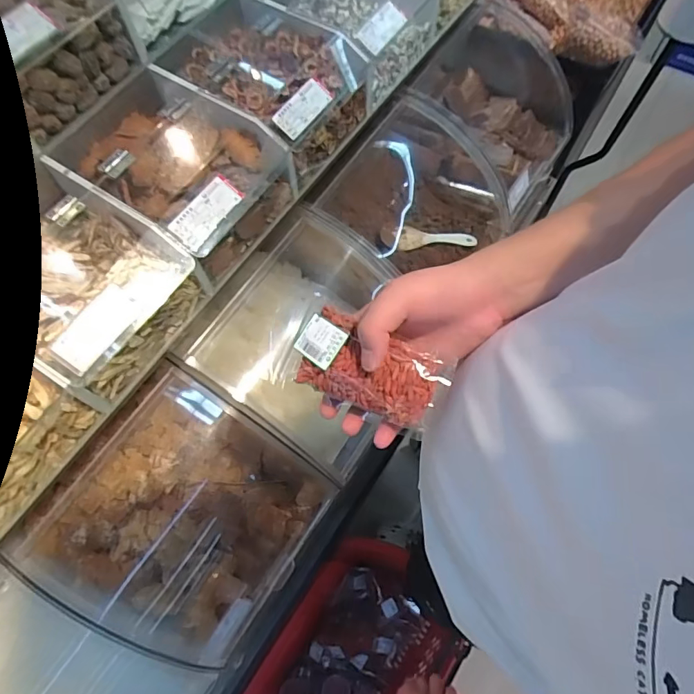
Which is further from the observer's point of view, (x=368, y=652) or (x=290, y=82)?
(x=368, y=652)

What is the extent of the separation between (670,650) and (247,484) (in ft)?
2.150

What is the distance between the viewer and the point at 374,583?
1166 mm

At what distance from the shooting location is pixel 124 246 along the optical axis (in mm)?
608

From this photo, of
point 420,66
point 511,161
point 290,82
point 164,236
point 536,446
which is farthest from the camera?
point 511,161

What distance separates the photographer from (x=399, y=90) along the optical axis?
0.875 m

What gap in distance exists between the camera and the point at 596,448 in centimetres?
22.1

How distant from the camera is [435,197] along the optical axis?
3.248ft

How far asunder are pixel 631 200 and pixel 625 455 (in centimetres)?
23.5

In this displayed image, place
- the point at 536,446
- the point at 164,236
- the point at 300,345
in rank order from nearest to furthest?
the point at 536,446 → the point at 300,345 → the point at 164,236

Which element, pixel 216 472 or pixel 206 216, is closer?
pixel 206 216

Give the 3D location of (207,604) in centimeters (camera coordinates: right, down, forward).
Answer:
(-20.1, 37.1, 70.4)

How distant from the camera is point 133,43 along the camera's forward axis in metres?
0.658

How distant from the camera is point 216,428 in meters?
0.735

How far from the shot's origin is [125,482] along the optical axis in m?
0.681

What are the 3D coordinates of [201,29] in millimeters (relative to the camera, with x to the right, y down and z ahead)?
(-217, -474, 730)

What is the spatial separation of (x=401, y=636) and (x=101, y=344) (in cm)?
101.3

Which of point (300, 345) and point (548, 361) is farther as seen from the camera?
point (300, 345)

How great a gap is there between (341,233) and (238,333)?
0.892ft

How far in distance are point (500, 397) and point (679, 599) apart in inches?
5.62

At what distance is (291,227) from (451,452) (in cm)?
53.3

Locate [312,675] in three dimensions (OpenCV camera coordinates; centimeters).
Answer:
(-7.9, 74.5, 110.7)

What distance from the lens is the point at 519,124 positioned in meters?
1.060
